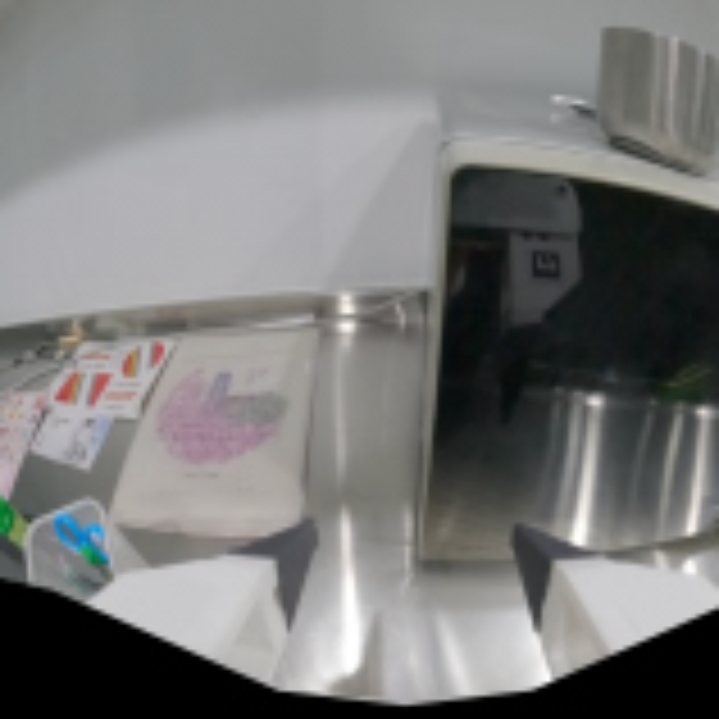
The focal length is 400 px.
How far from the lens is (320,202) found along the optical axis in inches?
18.32

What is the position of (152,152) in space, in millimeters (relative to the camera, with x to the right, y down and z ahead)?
(-279, -263, 414)

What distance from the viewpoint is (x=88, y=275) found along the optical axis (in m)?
0.530

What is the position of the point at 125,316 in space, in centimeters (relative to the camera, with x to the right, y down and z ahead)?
(-39.1, -6.7, 57.4)

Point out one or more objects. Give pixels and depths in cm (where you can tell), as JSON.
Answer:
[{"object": "clear plastic tub", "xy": [65, 548]}, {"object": "plain white wall", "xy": [238, 134], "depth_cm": 40.7}, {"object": "steel counter", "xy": [361, 566], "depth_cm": 29.2}, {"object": "metal pot", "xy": [662, 88], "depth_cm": 8.5}, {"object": "microwave", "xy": [657, 370]}]

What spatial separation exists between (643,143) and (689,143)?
0.021m

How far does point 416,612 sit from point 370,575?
0.156ft

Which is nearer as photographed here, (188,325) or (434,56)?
(434,56)

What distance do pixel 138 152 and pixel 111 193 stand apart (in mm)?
78

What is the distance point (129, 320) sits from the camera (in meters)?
0.575

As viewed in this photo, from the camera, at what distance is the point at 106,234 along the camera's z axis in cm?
48.7

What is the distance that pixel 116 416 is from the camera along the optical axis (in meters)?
0.440

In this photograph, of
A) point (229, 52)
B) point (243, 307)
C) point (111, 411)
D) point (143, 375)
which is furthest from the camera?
point (243, 307)

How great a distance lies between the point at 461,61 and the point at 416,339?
1.154 ft

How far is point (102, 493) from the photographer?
35.3 centimetres

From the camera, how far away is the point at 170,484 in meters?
0.362

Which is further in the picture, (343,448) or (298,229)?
(298,229)

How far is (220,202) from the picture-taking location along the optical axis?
465 millimetres
